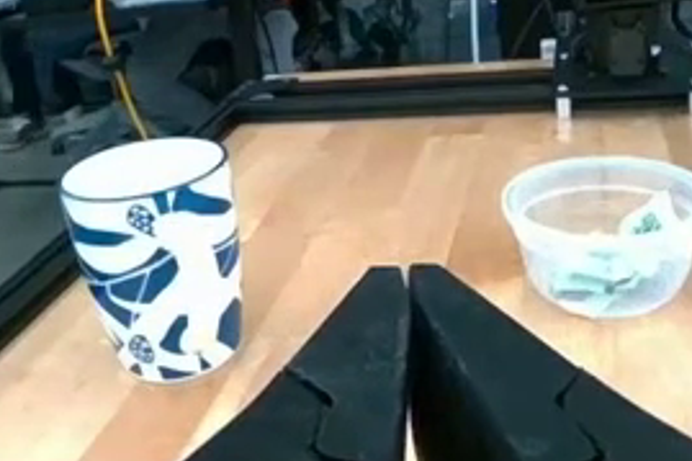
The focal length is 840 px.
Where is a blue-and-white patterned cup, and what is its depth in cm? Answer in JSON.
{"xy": [153, 258], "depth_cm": 39.1}
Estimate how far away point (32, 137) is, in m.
3.539
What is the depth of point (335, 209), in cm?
60.5
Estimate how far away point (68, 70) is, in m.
3.065
